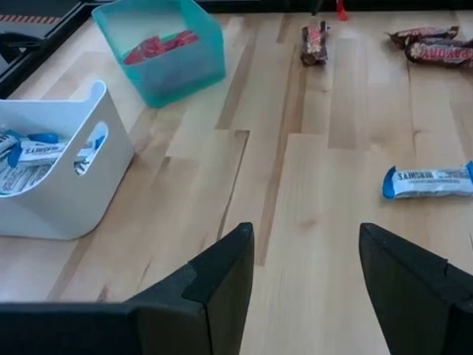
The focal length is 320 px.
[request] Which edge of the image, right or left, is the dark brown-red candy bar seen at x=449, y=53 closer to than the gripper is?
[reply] right
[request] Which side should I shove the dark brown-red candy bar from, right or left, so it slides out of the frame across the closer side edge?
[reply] left
